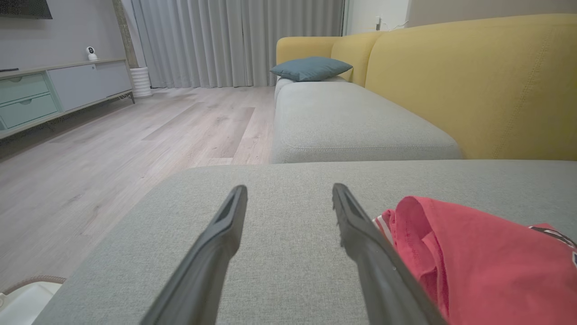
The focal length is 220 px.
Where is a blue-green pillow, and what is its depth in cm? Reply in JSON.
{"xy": [315, 68], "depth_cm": 159.6}
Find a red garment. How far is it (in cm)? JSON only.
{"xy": [493, 270], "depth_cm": 17.6}
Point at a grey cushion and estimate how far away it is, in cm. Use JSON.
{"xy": [291, 282], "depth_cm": 21.9}
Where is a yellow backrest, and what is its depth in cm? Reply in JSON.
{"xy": [479, 75], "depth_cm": 61.8}
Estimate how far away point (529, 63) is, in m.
0.49
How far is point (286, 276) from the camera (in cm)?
22.5
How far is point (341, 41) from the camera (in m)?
2.15
